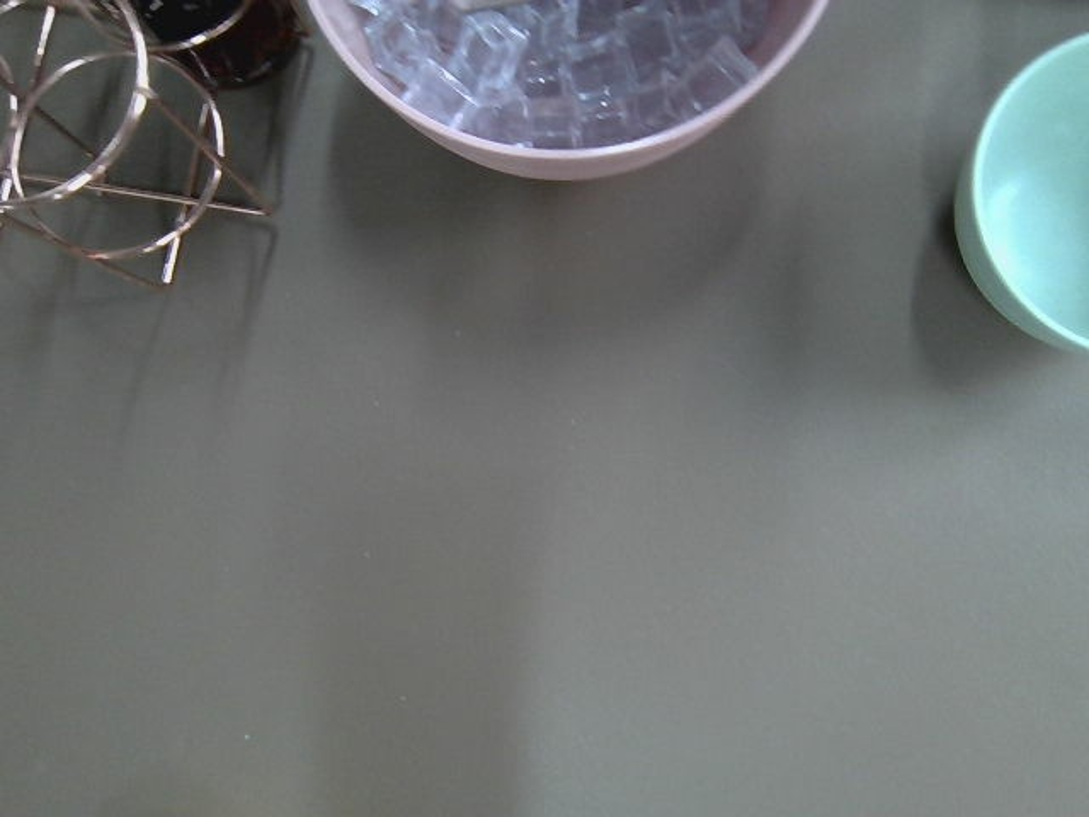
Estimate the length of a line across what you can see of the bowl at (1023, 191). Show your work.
True span ≈ 10.4 cm
Edge pixels: (1021, 72), (1021, 327)
Apparent span = 327 - 72 = 255 px
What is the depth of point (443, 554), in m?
0.357
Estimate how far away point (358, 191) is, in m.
0.374
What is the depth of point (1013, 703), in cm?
34.2
